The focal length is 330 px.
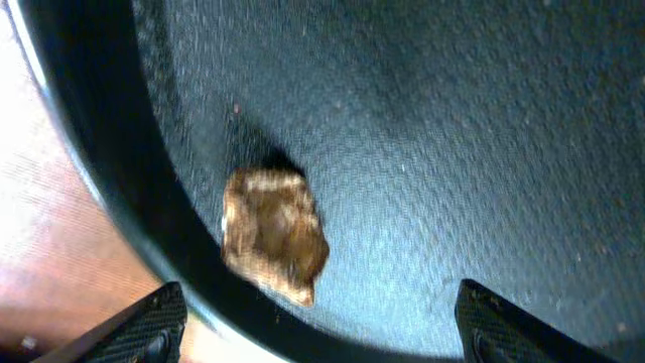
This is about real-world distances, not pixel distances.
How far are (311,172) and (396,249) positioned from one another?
54 mm

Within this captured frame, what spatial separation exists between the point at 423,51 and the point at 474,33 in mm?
15

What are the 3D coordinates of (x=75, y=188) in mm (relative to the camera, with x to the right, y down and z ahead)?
(-89, 2, 116)

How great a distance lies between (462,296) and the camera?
0.093 meters

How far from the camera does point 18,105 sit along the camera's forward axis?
9.8cm

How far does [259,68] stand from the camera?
0.094 meters

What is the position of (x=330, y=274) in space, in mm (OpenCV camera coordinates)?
(3, 42, 148)

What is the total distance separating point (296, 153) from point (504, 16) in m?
0.073

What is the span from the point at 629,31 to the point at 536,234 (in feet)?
0.264

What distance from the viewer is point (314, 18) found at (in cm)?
8.8

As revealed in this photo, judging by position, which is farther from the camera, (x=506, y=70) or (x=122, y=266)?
(x=122, y=266)

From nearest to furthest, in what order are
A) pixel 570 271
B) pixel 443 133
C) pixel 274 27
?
pixel 274 27, pixel 443 133, pixel 570 271

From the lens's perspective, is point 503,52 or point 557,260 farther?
point 557,260

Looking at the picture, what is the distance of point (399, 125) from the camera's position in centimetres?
10.7

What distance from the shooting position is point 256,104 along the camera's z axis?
101mm

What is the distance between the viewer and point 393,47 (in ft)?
0.304

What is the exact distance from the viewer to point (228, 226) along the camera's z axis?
0.356ft
